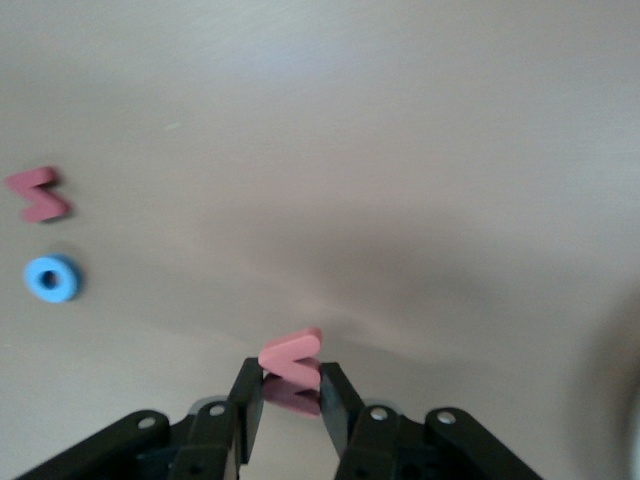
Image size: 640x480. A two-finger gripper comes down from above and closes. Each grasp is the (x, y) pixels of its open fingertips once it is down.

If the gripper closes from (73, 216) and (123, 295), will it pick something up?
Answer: No

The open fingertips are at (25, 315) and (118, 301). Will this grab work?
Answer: No

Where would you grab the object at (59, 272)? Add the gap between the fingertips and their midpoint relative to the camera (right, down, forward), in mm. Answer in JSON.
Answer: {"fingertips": [[34, 235], [84, 312]], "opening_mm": 47, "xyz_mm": [-138, 18, 202]}

